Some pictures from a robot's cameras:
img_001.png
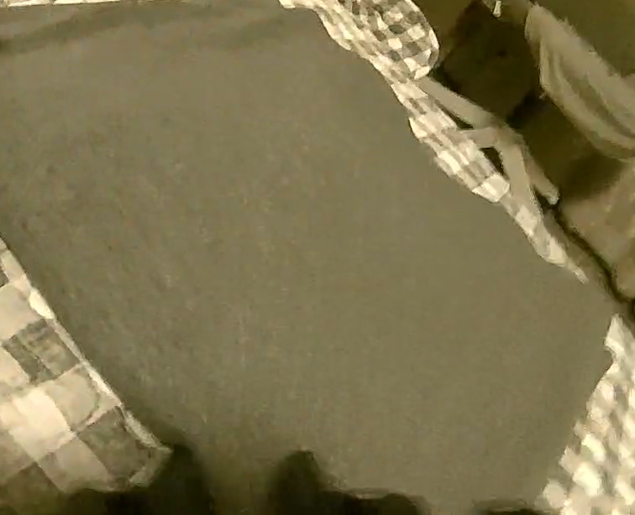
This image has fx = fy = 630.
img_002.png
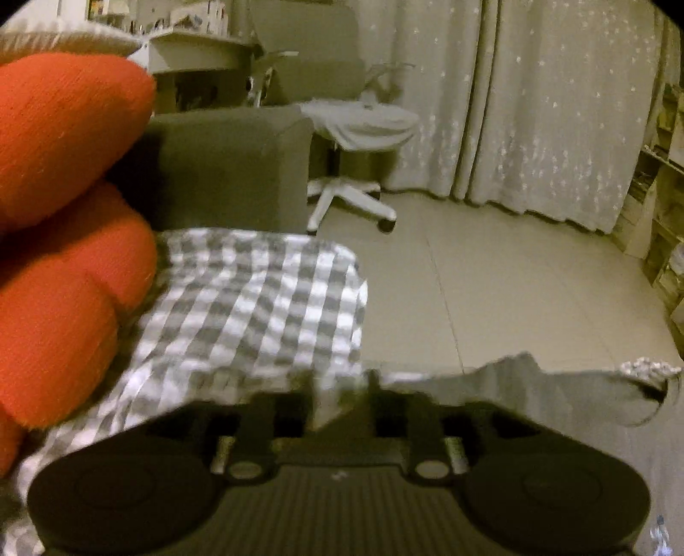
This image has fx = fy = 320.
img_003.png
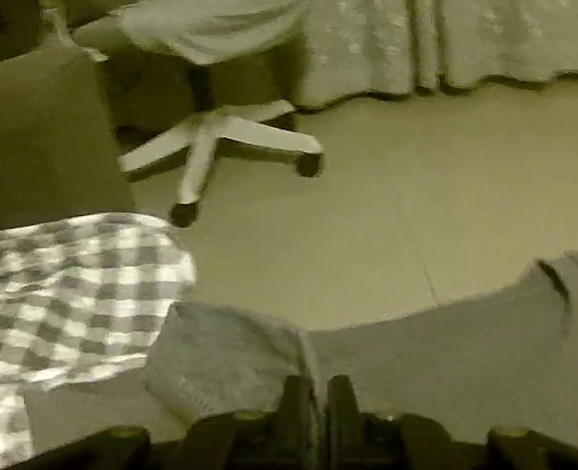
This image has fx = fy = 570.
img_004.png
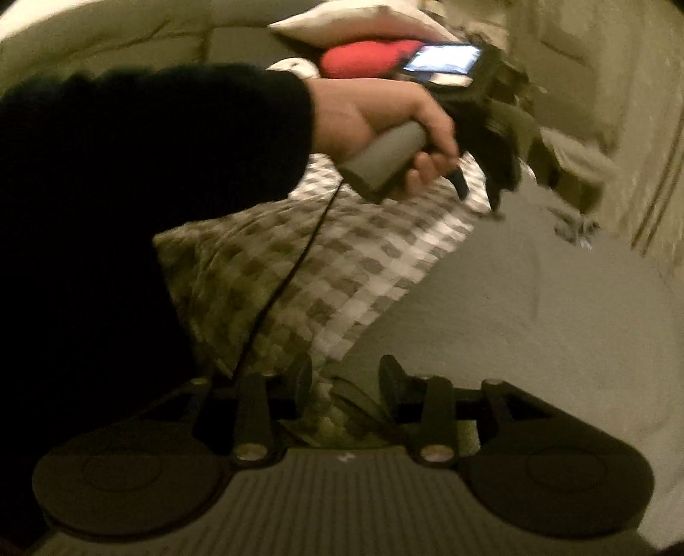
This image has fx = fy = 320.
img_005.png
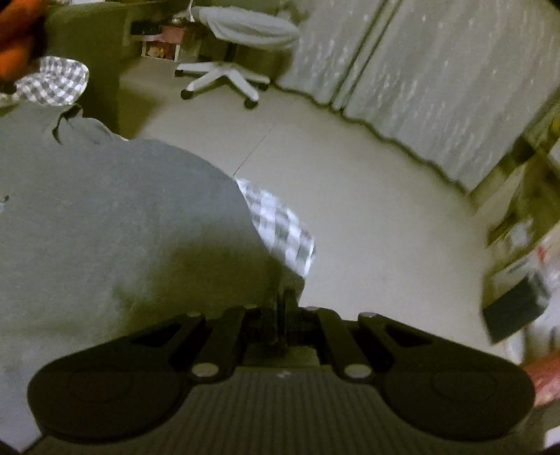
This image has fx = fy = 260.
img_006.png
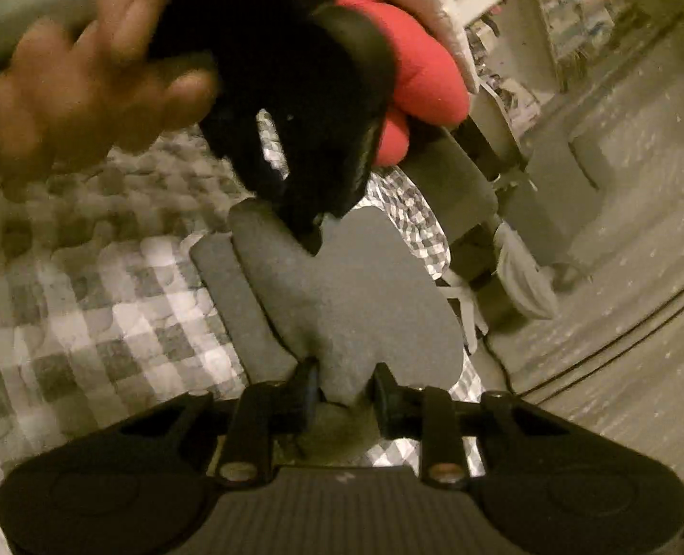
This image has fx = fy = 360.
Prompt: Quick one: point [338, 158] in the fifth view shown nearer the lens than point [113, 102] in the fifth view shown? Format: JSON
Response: {"value": false}

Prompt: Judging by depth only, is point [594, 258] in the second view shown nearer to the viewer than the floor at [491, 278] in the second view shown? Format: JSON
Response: {"value": false}

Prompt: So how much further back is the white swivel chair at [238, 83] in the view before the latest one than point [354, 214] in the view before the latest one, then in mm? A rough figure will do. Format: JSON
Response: {"value_mm": 197}

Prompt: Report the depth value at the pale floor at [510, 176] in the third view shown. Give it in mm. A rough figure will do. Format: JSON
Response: {"value_mm": 1280}

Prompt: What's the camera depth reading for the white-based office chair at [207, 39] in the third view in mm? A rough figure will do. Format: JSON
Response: {"value_mm": 1103}

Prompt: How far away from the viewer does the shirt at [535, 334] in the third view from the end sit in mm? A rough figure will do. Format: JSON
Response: {"value_mm": 231}

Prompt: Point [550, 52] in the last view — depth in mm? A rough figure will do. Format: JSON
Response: {"value_mm": 1312}

